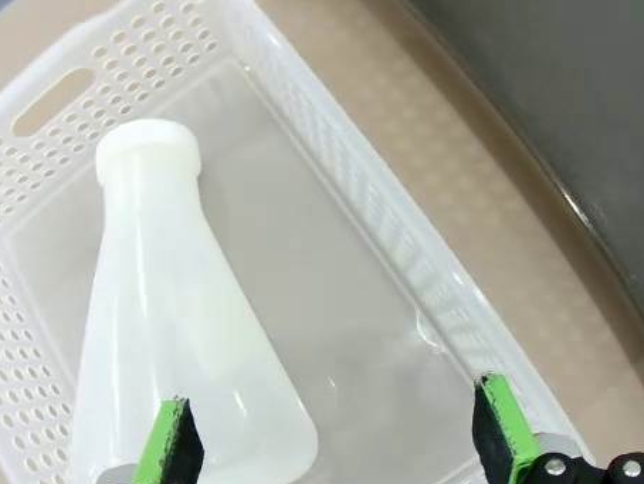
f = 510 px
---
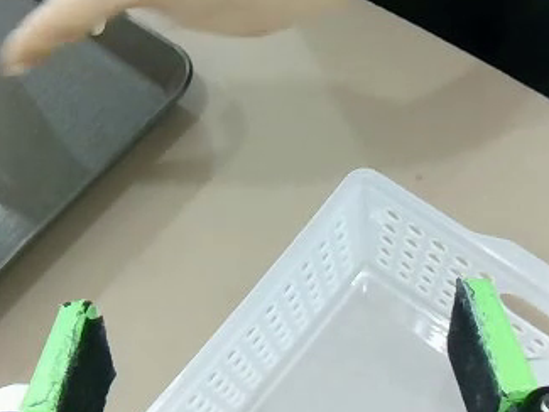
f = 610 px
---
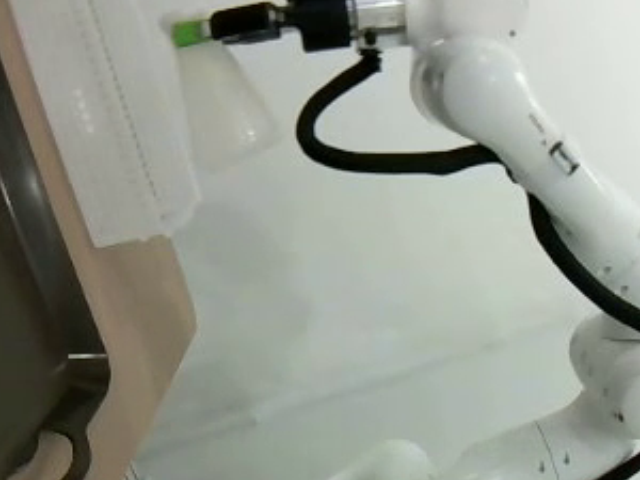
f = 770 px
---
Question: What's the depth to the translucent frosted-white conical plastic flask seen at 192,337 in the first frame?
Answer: 9.2 inches.

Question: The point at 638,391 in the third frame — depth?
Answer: 26.6 inches.

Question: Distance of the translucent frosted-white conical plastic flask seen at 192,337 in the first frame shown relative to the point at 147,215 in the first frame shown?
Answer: 2.5 inches.

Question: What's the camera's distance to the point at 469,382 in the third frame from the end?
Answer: 9.6 inches.

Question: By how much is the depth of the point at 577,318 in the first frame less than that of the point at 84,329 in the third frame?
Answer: 14.3 inches.

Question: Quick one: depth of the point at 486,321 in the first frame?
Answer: 6.9 inches.

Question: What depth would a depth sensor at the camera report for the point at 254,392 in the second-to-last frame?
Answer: 11.8 inches.

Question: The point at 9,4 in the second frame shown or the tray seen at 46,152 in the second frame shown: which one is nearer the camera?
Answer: The tray seen at 46,152 in the second frame shown.

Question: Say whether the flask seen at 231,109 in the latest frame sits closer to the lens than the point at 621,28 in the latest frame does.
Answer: Yes.

